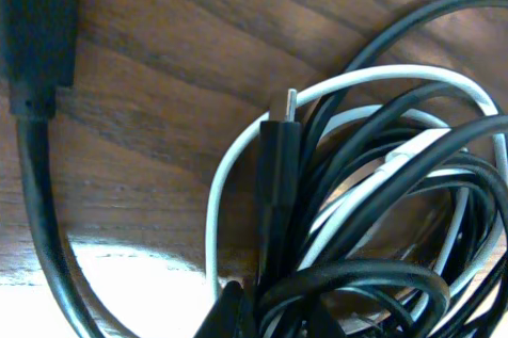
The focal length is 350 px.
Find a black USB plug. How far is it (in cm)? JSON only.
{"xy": [281, 129], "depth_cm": 7.4}
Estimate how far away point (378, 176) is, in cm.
8.8
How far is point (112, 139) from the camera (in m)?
0.074
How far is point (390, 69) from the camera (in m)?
0.091
